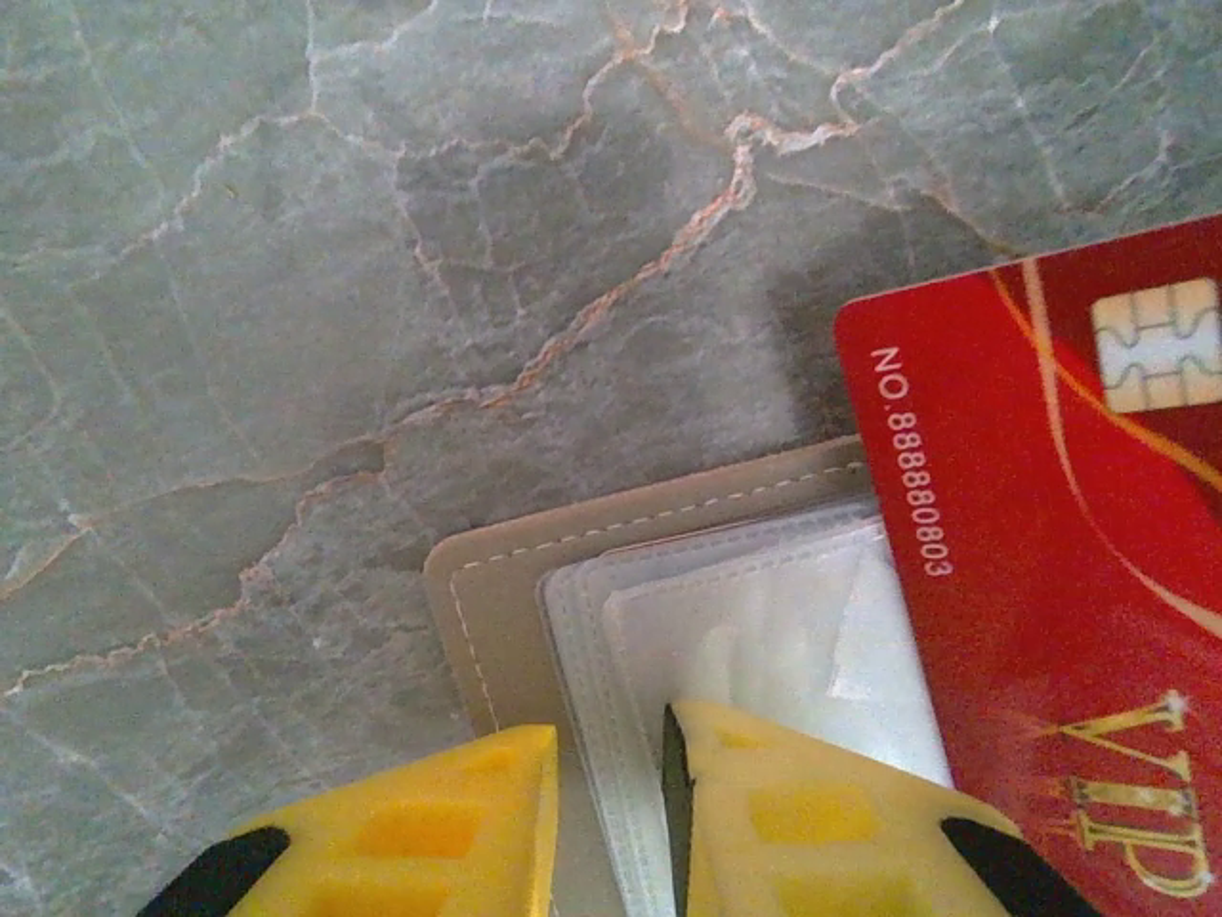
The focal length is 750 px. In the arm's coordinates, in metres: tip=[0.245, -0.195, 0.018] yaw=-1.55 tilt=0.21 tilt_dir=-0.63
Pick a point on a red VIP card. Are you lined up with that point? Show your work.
Red VIP card: at (1070, 631)
Going straight down, the gripper lands at: (604, 702)
Gap right in the image ≈ 0.046 m
Gap up in the image ≈ 0.019 m
Image right, in the arm's axes = (cos(yaw), sin(yaw)) = (cos(-1.55), sin(-1.55)) = (0.021, -1.000)
Image up, in the arm's axes = (-sin(yaw), cos(yaw)) = (1.000, 0.021)
Move = gap right × image right + gap up × image up = 0.046 × (0.021, -1.000) + 0.019 × (1.000, 0.021) = (0.020, -0.046) m
Target = tip + move = (0.245, -0.195) + (0.020, -0.046) = (0.265, -0.241) m
Distance to move = √(0.020² + (-0.046)²) = 0.050 m
Lined up (within 0.02 m)? 0.050 ≥ 0.02, so no
